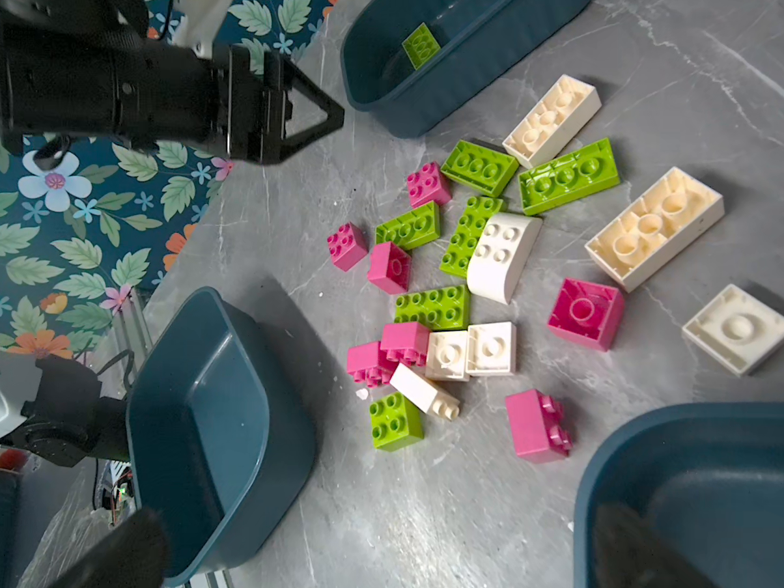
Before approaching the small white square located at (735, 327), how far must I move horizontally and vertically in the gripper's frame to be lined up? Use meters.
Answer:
The alignment correction needed for the small white square located at (735, 327) in the gripper frame is 0.180 m right and 0.030 m down.
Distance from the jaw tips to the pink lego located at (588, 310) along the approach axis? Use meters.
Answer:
To be level with the pink lego located at (588, 310), the gripper must still advance 0.166 m.
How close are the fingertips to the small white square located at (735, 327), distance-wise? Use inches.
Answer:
Measured from the fingertips, the small white square located at (735, 327) is 8.6 in away.
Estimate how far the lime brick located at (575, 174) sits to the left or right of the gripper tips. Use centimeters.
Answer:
To be in line with the lime brick located at (575, 174), the fingertips should slide 14.3 cm right.
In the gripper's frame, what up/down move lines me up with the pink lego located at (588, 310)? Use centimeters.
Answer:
The gripper's vertical error to the pink lego located at (588, 310), expressed in its own frame, is 4.8 cm down.
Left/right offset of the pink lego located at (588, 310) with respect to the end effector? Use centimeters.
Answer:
With respect to the gripper tips, the lateral displacement of the pink lego located at (588, 310) is 13.2 cm right.
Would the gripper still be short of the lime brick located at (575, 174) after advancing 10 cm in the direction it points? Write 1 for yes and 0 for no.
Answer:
1
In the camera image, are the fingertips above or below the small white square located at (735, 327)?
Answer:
The fingertips appear below the small white square located at (735, 327) in the camera image.
